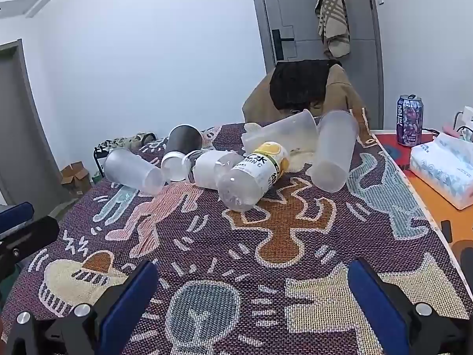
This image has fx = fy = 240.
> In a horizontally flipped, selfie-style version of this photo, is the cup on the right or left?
Left
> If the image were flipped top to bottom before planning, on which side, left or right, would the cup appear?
Right
